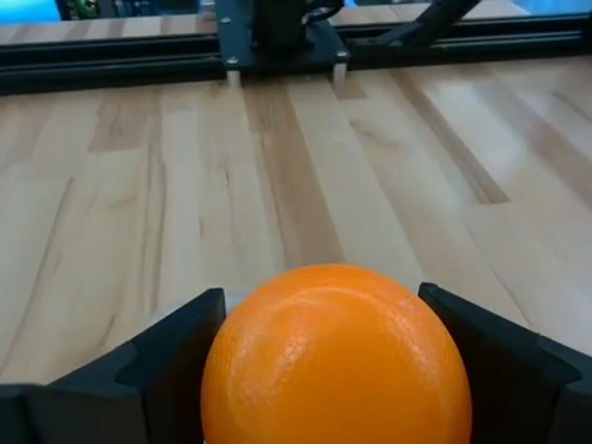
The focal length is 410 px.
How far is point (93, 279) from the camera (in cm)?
24.4
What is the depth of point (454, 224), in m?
0.278
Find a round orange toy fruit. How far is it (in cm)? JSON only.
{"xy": [337, 383], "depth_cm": 6.7}
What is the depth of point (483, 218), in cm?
28.2
